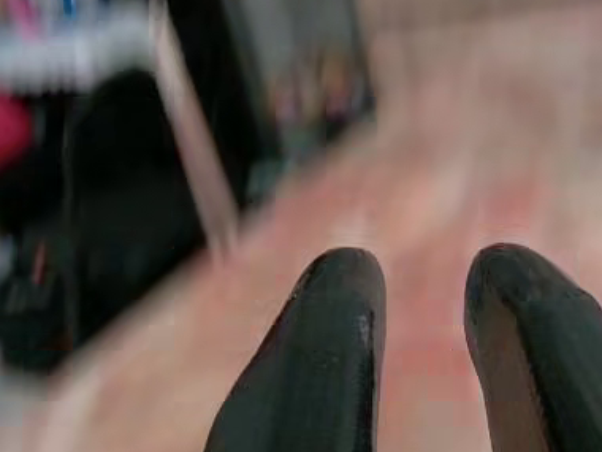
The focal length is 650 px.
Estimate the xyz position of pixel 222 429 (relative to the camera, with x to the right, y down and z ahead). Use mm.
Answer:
(-8, 21, 67)

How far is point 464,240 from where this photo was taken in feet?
1.120

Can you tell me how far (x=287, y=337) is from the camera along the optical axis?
0.233 ft

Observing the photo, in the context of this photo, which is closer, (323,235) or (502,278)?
(502,278)

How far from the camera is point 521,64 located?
0.675 meters

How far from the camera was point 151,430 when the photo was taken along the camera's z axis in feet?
0.887

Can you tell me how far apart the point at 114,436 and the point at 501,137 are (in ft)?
1.129

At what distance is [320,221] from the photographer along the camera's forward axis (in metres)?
0.409

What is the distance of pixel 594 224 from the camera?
1.069ft

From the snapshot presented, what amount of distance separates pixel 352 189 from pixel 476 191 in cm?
8.9

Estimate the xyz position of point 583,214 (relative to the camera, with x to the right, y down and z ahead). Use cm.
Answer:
(15.6, -0.6, 33.7)

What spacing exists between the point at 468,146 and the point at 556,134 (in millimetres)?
66

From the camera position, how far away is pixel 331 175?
0.481 m

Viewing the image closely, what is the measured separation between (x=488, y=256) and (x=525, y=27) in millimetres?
818

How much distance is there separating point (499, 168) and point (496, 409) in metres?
0.356

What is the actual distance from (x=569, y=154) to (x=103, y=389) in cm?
31.8

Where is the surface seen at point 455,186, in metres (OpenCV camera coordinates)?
(0.101, -0.026, 0.411)

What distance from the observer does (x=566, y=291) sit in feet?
0.252

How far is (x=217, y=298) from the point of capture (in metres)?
0.351
